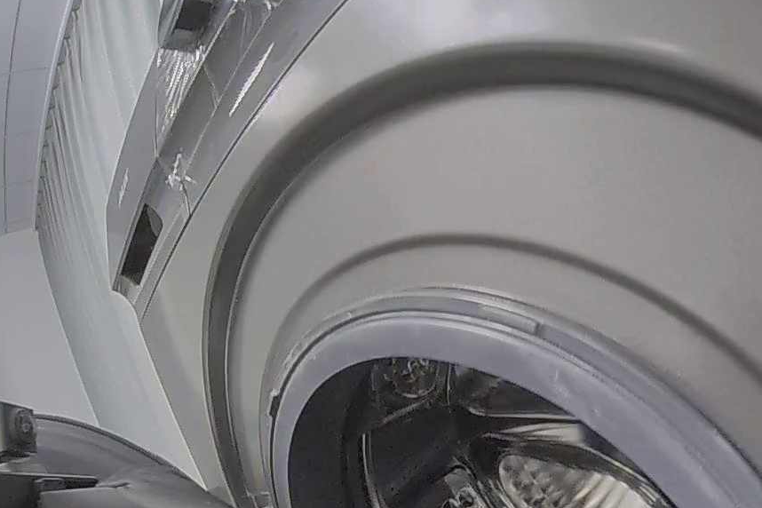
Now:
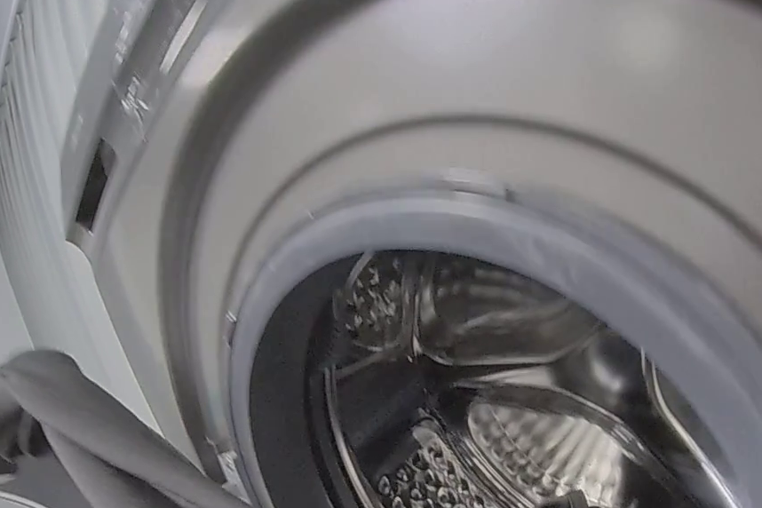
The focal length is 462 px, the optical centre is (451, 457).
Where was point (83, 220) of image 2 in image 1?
[129, 273]
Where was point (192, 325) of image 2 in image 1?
[234, 388]
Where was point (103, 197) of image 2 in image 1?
[150, 257]
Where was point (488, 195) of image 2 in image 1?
[518, 327]
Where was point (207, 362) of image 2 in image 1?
[249, 427]
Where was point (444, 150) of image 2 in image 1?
[474, 271]
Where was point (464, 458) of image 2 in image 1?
[494, 507]
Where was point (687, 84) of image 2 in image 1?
[712, 233]
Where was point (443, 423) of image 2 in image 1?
[475, 471]
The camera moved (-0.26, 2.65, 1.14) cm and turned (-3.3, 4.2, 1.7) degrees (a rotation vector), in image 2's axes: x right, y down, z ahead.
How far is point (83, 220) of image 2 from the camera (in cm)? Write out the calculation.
Match in image 1: (129, 273)
Lens distortion: too large to triangulate
Estimated depth: about 28.1 cm
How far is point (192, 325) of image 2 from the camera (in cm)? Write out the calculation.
Match in image 1: (234, 388)
Lens distortion: too large to triangulate
Estimated depth: about 26.6 cm
